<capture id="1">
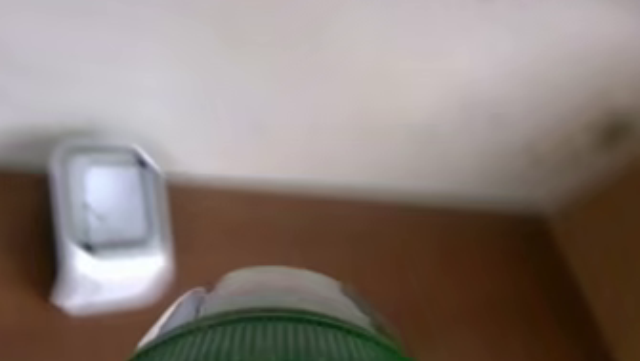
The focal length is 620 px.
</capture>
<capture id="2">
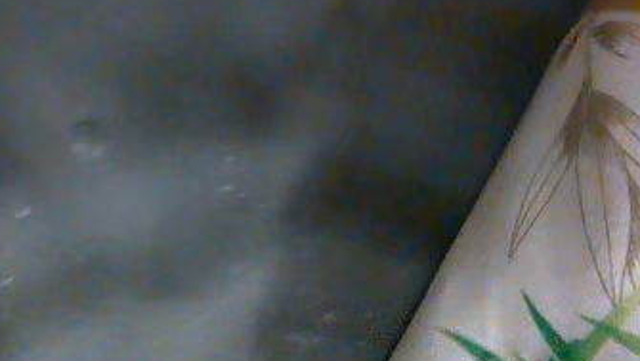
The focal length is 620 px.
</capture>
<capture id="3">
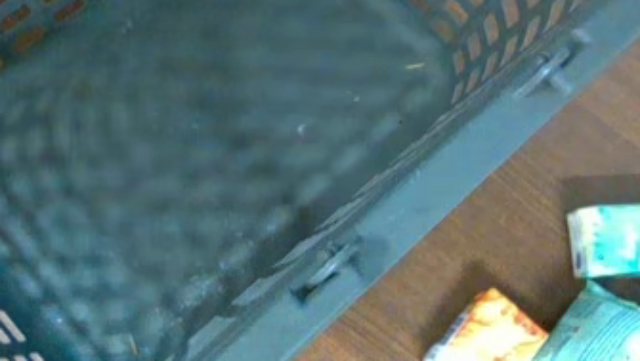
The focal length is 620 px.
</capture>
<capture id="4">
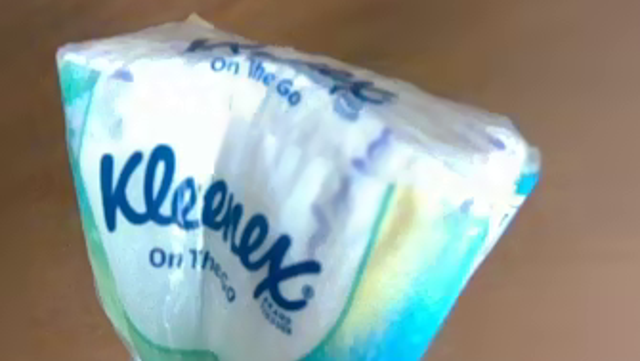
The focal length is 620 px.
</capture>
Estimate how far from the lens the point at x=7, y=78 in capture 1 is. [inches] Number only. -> 18.4
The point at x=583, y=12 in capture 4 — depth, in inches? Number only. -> 5.8
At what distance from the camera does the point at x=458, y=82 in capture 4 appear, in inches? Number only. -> 6.0
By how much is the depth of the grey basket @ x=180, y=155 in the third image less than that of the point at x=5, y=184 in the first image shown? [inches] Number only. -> 4.4
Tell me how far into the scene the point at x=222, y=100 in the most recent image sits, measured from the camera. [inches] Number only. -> 2.7
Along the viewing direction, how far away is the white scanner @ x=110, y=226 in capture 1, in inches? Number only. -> 19.2
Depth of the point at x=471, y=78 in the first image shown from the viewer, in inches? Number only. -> 27.0
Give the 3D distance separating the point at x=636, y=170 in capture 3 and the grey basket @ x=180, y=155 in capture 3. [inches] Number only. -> 14.2
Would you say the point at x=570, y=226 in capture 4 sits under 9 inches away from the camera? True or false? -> True
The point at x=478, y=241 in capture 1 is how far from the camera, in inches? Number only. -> 35.6
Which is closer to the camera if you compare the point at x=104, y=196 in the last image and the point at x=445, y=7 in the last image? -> point at x=104, y=196 in the last image
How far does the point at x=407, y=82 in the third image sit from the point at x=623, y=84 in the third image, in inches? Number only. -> 7.9
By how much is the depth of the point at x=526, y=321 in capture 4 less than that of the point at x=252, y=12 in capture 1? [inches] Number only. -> 13.2
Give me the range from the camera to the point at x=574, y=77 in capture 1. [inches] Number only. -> 29.8
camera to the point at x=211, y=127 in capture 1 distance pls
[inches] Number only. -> 23.9
